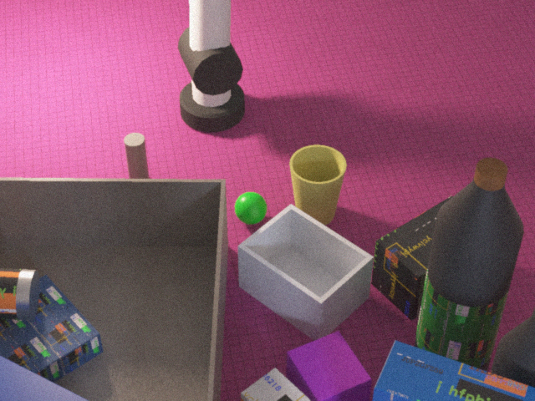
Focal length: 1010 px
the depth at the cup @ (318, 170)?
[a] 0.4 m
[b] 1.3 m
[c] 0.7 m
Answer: [b]
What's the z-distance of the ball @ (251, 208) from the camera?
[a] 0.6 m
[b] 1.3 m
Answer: [b]
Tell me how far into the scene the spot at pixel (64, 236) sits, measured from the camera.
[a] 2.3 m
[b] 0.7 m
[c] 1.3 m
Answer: [c]
